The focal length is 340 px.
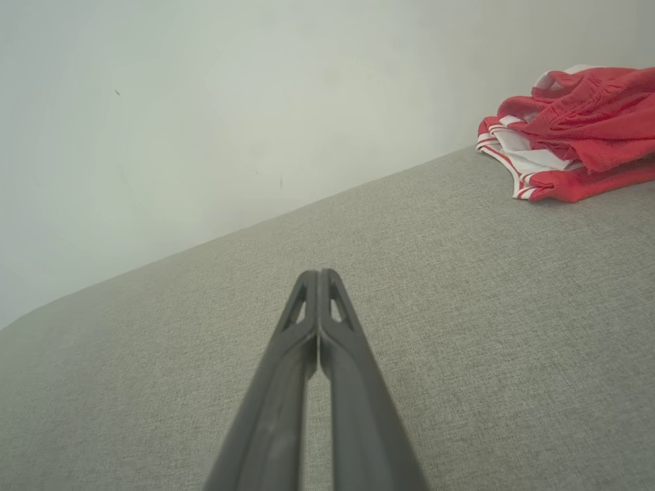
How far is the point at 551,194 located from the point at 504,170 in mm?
93

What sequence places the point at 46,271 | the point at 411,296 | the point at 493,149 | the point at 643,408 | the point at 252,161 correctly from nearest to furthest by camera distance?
1. the point at 643,408
2. the point at 411,296
3. the point at 493,149
4. the point at 252,161
5. the point at 46,271

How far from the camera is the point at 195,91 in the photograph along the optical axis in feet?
1.872

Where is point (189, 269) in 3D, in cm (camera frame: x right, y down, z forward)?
(-17.4, 3.1, 41.9)

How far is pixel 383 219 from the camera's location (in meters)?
0.345

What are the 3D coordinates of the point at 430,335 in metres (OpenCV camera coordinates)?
(0.065, 0.057, 0.207)

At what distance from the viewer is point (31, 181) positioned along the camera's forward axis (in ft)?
2.131

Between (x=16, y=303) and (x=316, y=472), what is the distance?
99.3 cm

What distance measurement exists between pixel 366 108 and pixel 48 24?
523mm

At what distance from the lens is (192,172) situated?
2.081ft

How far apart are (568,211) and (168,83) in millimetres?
595

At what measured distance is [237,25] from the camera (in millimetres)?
528

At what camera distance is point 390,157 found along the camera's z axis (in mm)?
613

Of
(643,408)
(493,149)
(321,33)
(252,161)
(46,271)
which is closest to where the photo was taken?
(643,408)

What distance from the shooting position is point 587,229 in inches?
9.28

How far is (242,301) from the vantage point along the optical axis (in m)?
0.306

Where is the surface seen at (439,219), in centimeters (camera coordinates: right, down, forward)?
(10.2, -2.4, 30.8)

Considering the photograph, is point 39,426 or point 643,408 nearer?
point 643,408

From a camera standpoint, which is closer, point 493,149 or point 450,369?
point 450,369

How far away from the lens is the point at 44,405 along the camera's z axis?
0.956 ft

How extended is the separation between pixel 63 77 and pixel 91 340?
0.476 m

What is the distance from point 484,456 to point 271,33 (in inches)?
23.37

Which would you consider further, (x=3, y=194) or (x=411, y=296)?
(x=3, y=194)
